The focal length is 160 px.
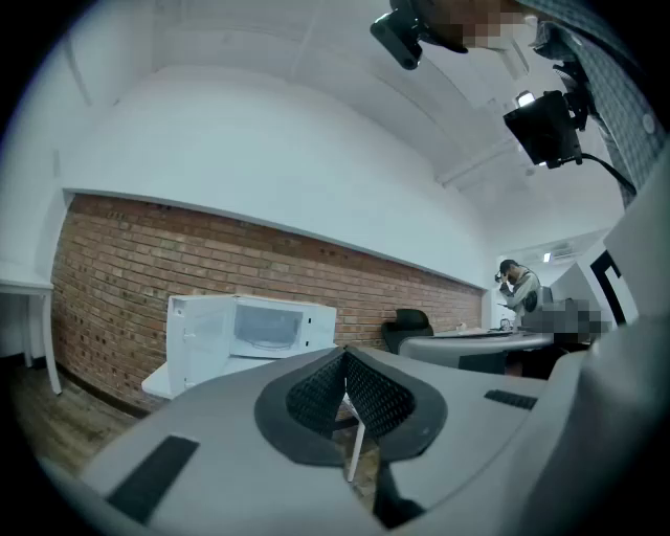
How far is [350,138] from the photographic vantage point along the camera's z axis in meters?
1.275

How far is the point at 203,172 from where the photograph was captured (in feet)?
2.352

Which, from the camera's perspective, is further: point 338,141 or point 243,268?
point 338,141

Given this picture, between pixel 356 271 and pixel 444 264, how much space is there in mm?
1159

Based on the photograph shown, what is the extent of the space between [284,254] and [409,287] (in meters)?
1.226

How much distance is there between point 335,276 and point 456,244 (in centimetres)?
183.7

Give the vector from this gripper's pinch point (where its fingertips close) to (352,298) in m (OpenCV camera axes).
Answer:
(0.094, 0.191, 1.102)

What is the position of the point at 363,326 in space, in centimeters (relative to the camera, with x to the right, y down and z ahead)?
(19.9, 47.5, 122.6)

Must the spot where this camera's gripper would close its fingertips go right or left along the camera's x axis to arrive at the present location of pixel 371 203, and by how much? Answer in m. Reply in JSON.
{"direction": "right", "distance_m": 0.259}

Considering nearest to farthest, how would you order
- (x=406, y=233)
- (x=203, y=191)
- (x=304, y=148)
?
(x=203, y=191) < (x=304, y=148) < (x=406, y=233)

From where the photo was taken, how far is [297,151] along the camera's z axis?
40.08 inches

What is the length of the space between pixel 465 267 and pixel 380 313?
1.637 metres

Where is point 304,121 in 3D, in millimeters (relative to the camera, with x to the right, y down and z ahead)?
(-307, -1277, 1078)

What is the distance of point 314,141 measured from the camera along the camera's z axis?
3.592 feet

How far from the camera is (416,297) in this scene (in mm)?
1548

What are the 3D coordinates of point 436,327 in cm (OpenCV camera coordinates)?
(115.9, 71.6, 165.9)

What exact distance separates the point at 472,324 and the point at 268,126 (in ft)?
12.351

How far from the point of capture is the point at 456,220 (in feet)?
6.579

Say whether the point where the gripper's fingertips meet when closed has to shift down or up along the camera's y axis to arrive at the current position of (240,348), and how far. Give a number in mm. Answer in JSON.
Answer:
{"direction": "down", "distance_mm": 304}

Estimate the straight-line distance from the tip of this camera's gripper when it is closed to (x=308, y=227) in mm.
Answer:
957

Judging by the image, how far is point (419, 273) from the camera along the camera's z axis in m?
1.620

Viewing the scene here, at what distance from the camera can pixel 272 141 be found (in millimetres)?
937

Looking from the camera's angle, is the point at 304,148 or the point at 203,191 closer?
the point at 203,191

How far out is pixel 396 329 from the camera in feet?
4.046

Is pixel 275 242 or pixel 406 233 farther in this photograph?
pixel 406 233

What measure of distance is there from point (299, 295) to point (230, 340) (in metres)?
0.531

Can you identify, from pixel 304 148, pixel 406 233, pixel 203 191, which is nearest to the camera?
pixel 203 191
